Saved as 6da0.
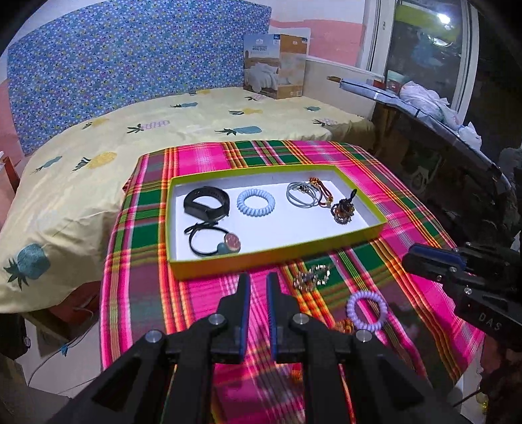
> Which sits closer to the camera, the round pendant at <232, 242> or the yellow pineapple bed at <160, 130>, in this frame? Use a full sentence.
The round pendant at <232, 242> and the yellow pineapple bed at <160, 130> differ in depth, and the closer of them is the round pendant.
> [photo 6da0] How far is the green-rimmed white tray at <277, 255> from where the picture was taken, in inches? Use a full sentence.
Measured from the camera, the green-rimmed white tray at <277, 255> is 8.2 in away.
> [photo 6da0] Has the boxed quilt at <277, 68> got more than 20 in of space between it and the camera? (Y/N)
Y
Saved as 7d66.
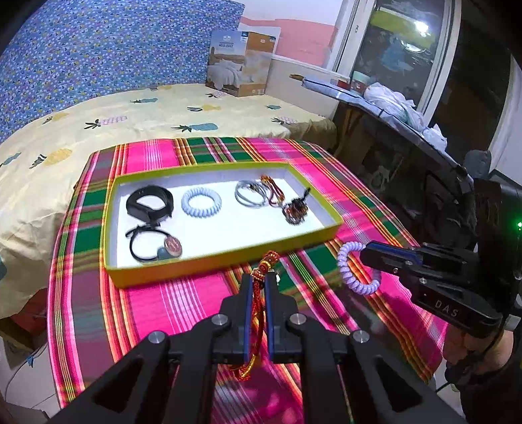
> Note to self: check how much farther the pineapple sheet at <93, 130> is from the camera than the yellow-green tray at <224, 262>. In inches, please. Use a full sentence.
In this image, the pineapple sheet at <93, 130> is behind the yellow-green tray at <224, 262> by roughly 13.8 in.
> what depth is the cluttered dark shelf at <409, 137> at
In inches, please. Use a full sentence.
Along the camera's viewing axis, the cluttered dark shelf at <409, 137> is 19.4 in out.
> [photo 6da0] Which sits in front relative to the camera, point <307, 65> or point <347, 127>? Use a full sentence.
Comparing point <307, 65> with point <347, 127>, the nearer to the camera is point <347, 127>.
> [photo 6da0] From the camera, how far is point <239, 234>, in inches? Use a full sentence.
In camera coordinates, point <239, 234> has a depth of 9.7 in.
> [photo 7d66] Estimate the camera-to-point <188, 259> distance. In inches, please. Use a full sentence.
The estimated depth of point <188, 259> from the camera is 6.5 in.
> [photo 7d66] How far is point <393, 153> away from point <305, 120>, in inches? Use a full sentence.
distance from point <393, 153> to point <305, 120> is roughly 25.1 in
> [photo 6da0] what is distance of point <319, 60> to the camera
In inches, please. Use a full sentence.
Point <319, 60> is at a depth of 47.0 in.
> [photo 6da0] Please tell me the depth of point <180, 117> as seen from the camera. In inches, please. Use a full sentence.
Point <180, 117> lies at roughly 33.2 in from the camera.
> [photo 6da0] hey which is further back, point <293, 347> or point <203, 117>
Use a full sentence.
Comparing point <293, 347> with point <203, 117>, the object at greater depth is point <203, 117>.
